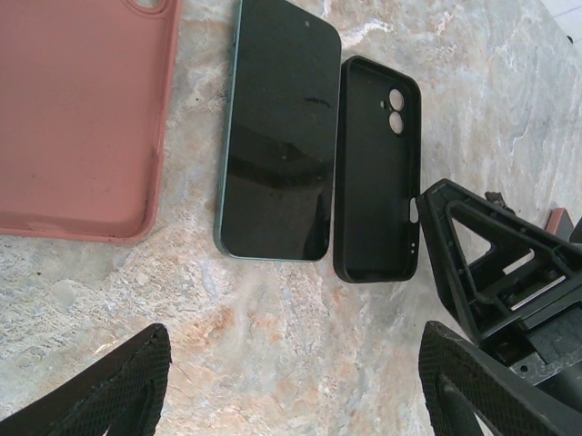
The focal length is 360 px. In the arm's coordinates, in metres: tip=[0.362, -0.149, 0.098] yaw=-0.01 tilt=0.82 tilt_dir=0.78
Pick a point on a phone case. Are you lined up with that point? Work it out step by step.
Phone case: pixel (376, 227)
Where the gripper would land, going straight down: (178, 300)
Error right in the image ≈ 0.137 m
Error up in the image ≈ 0.037 m
Image right, in the arm's axes = (cos(yaw), sin(yaw)) = (cos(-0.01), sin(-0.01)) = (1.000, -0.010)
Image up, in the arm's axes = (-sin(yaw), cos(yaw)) = (0.010, 1.000)
Move = error right × image right + error up × image up = 0.137 × (1.000, -0.010) + 0.037 × (0.010, 1.000) = (0.137, 0.036) m
Target = tip + move = (0.362, -0.149) + (0.137, 0.036) = (0.499, -0.113) m
Length of the move = √(0.137² + 0.036²) = 0.142 m
Lined up (within 0.02 m)? 0.142 ≥ 0.02, so no
